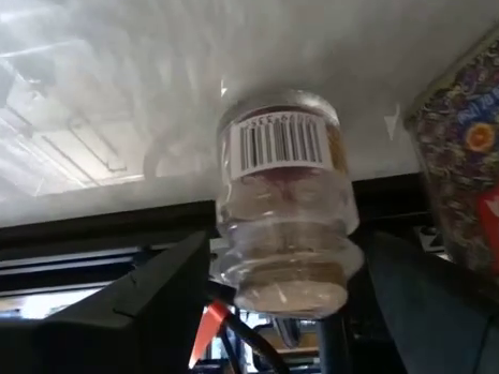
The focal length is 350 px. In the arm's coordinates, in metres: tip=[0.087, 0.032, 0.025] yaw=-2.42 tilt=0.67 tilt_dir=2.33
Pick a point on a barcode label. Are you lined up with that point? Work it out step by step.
Barcode label: pixel (278, 139)
Spot straight below the gripper: (282, 143)
Offset right in the picture ≈ -0.004 m
Offset up in the picture ≈ 0.029 m
Picture right, in the arm's axes = (cos(yaw), sin(yaw)) = (cos(-2.42), sin(-2.42)) = (-0.751, -0.661)
Picture up, in the arm's axes = (-sin(yaw), cos(yaw)) = (0.661, -0.751)
Move = offset right * picture right + offset up * picture up = -0.004 * (-0.751, -0.661) + 0.029 * (0.661, -0.751) = (0.022, -0.019) m
Goal = tip + move = (0.087, 0.032) + (0.022, -0.019) = (0.109, 0.013) m
Distance to move = sqrt(0.022^2 + (-0.019)^2) = 0.029 m
Lined up (within 0.02 m)? 0.029 >= 0.02, so no
